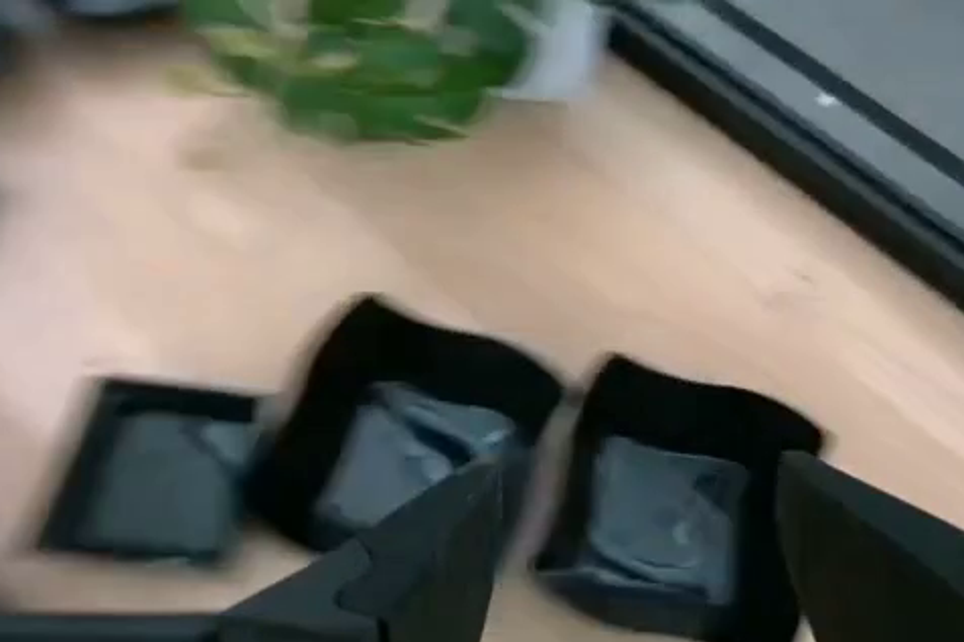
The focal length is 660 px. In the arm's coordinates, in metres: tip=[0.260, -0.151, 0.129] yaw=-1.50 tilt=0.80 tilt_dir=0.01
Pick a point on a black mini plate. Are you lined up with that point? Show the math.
Black mini plate: at (146, 503)
Going straight down, the gripper lands at: (578, 581)
Offset right in the picture ~ -0.150 m
Offset up in the picture ~ 0.025 m
Picture right, in the arm's axes = (cos(yaw), sin(yaw)) = (cos(-1.50), sin(-1.50)) = (0.071, -0.997)
Picture up, in the arm's axes = (-sin(yaw), cos(yaw)) = (0.997, 0.071)
Move = offset right * picture right + offset up * picture up = -0.150 * (0.071, -0.997) + 0.025 * (0.997, 0.071) = (0.014, 0.151) m
New position = tip + move = (0.260, -0.151) + (0.014, 0.151) = (0.274, 0.000) m
Distance to move = sqrt(0.014**2 + 0.151**2) = 0.152 m
Lined up (within 0.02 m)? 0.152 >= 0.02, so no
